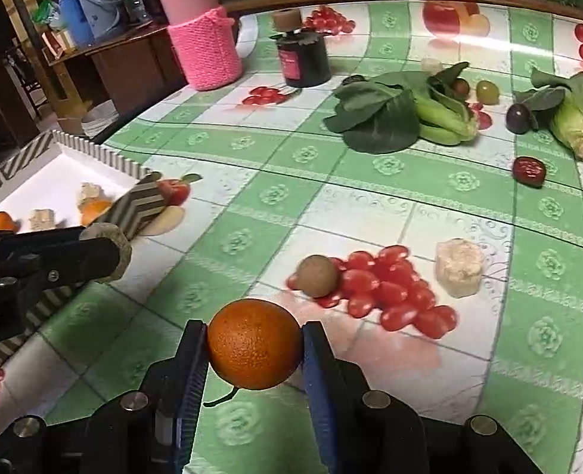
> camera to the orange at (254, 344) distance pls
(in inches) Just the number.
4.0
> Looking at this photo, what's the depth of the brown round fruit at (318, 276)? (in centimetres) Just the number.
18.3
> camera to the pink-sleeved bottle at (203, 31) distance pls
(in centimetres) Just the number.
38.6
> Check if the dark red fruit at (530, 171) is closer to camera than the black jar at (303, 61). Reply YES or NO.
YES
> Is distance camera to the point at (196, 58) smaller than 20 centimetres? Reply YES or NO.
NO
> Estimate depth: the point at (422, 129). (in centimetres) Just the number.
27.2
